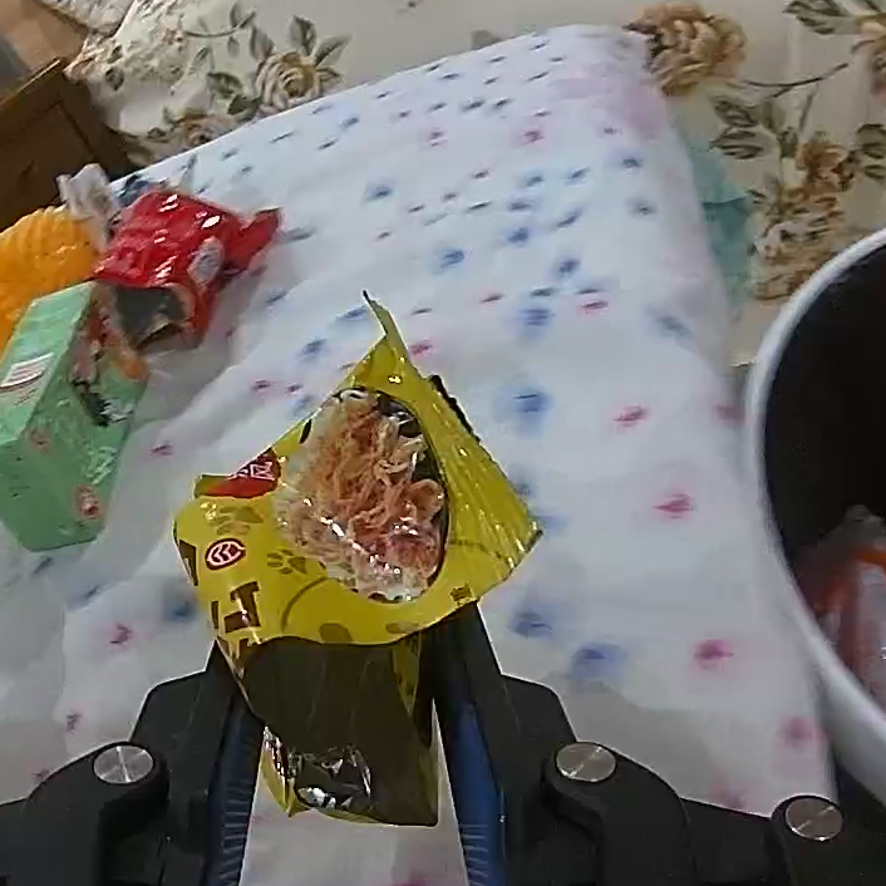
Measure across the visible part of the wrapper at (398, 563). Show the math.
True span ≈ 4.2 cm
Endpoints: (240, 679), (510, 483)
Apparent span = √((510 - 240)² + (679 - 483)²) = 334 px
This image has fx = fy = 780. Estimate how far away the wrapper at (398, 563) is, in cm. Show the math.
Depth = focal length · true span / apparent span = 780 · 4.2 / 334 = 9.8 cm
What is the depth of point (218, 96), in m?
1.233
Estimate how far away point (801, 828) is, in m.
0.064
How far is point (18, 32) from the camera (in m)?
1.429
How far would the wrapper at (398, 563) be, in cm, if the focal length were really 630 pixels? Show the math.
Depth = focal length · true span / apparent span = 630 · 4.2 / 334 = 7.9 cm
